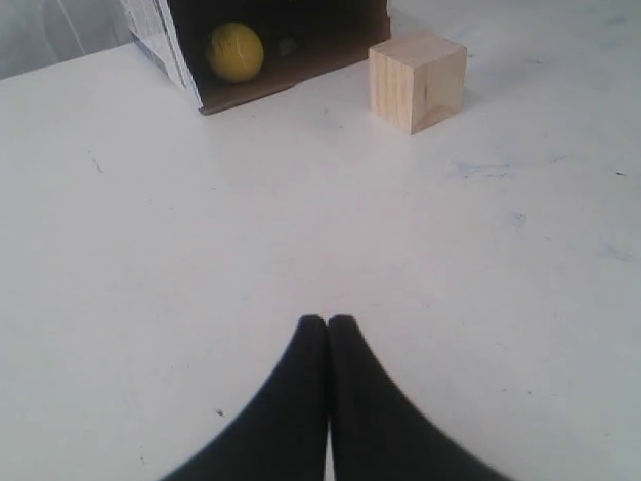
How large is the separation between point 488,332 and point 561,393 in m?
0.046

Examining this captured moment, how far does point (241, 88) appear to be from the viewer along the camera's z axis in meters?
0.519

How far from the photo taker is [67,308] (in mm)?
325

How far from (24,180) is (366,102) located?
0.317 m

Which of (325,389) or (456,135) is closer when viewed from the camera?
(325,389)

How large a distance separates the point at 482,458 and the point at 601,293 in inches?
5.12

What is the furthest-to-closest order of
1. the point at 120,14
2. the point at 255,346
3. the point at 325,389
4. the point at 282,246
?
the point at 120,14 > the point at 282,246 > the point at 255,346 > the point at 325,389

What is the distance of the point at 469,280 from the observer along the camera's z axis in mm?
315

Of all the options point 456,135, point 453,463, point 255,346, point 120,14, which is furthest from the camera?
point 120,14

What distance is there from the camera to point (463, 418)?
252 millimetres

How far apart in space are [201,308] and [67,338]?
0.262 ft

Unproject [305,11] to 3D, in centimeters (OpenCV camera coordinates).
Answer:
(-1.9, -29.9, 64.9)

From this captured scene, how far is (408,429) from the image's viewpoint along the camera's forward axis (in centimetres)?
7.4

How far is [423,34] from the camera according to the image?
45.0 cm

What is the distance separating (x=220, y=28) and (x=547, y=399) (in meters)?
0.441

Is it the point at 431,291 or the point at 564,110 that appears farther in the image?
the point at 564,110

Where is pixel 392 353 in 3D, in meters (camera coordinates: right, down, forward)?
(0.040, 0.062, 0.282)

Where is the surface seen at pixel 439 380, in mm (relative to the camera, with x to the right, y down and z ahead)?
(62, 73, 268)

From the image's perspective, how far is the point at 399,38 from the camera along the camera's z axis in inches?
17.63

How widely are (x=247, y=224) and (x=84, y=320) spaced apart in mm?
123

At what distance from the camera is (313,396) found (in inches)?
3.28

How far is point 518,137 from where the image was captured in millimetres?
427

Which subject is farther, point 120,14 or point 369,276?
point 120,14
